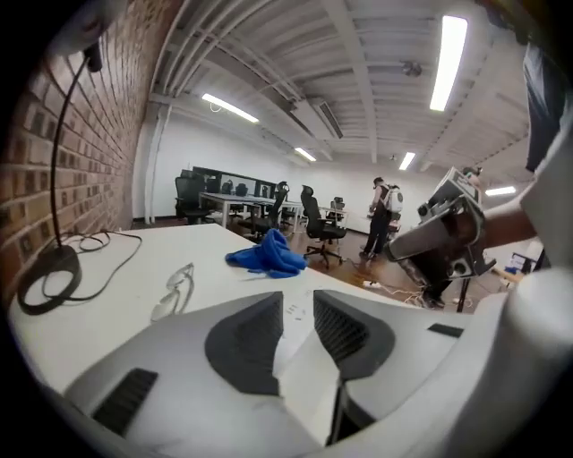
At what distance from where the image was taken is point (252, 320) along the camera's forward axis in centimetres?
6.8

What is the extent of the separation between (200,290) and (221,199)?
2.077 metres

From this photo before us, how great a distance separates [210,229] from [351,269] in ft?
6.870

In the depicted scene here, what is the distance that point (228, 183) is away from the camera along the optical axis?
3.789 meters

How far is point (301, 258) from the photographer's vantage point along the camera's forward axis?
0.306m

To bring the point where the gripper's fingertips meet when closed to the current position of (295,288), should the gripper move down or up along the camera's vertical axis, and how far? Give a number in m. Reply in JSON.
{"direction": "down", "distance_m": 0.070}

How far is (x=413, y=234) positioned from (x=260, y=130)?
442.7cm

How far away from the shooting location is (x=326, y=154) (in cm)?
448.9

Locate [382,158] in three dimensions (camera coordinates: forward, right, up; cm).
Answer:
(405.2, 302.5, 229.9)

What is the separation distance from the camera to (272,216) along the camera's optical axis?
1.966m

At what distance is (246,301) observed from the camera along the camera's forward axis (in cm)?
8.5

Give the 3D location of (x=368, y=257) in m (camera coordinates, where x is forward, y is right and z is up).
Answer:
(2.508, 1.437, -0.689)

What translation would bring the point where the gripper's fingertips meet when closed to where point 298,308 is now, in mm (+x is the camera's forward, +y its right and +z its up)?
(81, -6, -80)

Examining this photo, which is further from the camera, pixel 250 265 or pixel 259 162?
pixel 259 162

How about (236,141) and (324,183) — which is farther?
(324,183)

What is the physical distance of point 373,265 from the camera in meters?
2.273

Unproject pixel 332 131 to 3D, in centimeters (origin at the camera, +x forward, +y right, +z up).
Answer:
(281.4, 84.3, 222.3)

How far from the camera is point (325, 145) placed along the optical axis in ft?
13.680

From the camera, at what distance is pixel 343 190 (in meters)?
4.706

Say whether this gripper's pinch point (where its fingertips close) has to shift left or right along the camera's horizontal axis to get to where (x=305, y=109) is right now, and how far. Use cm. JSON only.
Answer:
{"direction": "right", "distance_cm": 14.9}

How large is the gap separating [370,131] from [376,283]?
3.159 m

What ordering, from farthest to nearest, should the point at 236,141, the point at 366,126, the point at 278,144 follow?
1. the point at 278,144
2. the point at 236,141
3. the point at 366,126

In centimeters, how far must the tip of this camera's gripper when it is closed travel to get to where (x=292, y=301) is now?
12.1

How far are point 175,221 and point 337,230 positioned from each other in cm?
337.0

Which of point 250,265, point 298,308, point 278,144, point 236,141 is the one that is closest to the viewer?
point 298,308

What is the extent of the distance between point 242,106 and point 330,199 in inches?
156.61
